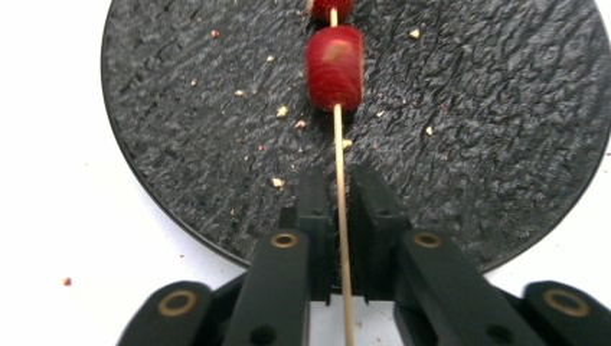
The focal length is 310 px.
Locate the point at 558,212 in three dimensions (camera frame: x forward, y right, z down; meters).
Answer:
(0.108, 0.088, 0.014)

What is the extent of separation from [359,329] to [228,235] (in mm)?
61

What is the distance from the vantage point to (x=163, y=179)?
11.0 cm

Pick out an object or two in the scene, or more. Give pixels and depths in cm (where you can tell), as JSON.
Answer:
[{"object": "thin wooden skewer", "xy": [342, 238]}, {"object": "black plate", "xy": [179, 144], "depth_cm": 11.8}]

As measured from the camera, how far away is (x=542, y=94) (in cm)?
13.0

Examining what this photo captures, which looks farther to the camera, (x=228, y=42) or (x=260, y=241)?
(x=228, y=42)

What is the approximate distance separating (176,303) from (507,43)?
164 mm

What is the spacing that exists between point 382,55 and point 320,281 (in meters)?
0.109

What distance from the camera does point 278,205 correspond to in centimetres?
11.4

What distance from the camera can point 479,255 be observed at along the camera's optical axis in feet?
0.343

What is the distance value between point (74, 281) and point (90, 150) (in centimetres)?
5.4

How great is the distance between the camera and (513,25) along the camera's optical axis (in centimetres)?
14.2

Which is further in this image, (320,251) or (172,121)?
(172,121)

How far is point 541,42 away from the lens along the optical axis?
137 mm

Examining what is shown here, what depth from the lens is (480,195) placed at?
0.116 m

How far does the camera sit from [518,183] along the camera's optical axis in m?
0.117

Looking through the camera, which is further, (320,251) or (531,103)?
(531,103)

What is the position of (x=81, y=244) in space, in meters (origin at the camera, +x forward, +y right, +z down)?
(0.124, -0.090, 0.028)
